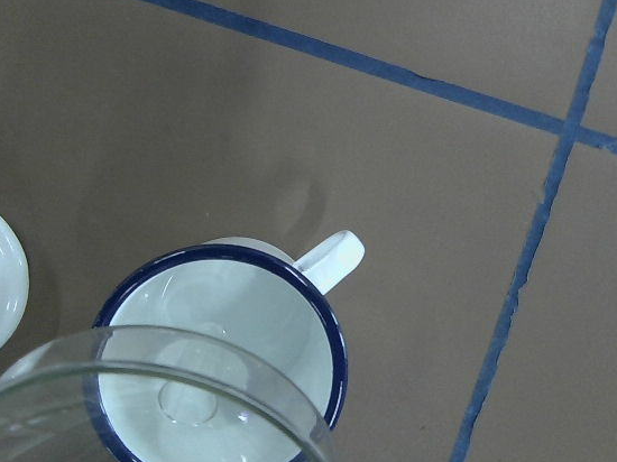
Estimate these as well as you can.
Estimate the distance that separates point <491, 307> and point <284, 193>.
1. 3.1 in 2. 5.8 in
2
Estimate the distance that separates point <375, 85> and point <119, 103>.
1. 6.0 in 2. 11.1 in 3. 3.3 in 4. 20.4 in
1
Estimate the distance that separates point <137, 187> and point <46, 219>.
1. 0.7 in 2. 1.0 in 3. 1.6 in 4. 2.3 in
4
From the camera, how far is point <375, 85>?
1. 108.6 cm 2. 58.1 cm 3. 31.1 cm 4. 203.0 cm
3
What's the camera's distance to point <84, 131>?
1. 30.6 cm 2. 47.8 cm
1
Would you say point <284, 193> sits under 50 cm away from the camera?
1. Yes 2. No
1
